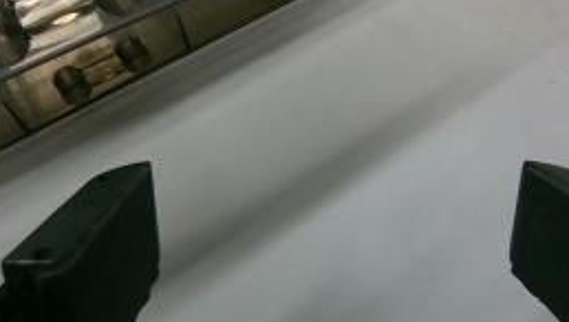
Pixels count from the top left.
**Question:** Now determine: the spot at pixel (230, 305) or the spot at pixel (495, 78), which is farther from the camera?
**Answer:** spot at pixel (495, 78)

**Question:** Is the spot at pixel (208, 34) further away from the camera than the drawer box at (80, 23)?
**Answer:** Yep.

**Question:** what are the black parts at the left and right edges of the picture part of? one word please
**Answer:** gripper

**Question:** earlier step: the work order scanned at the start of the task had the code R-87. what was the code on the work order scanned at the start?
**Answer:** it was R-87

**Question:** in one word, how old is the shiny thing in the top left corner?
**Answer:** unknown

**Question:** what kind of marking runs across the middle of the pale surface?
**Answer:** a soft, dark shadowy band runs diagonally across it.

